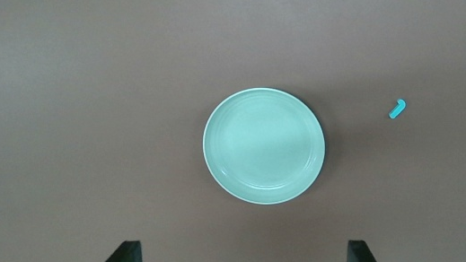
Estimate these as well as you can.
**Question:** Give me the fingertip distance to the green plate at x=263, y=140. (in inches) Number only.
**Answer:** 16.3

